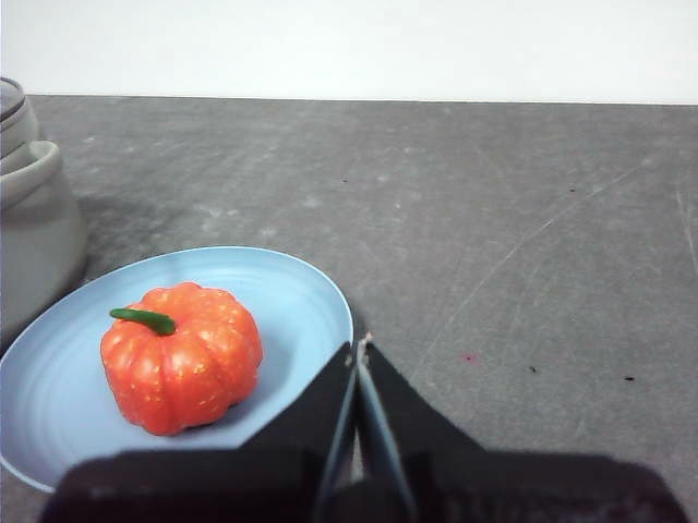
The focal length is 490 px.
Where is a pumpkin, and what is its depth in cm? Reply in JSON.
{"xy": [179, 357], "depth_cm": 23.5}
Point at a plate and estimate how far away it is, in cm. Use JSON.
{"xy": [296, 300], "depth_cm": 34.1}
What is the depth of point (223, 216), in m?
0.461
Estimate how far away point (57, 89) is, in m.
0.840
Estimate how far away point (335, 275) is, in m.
0.376
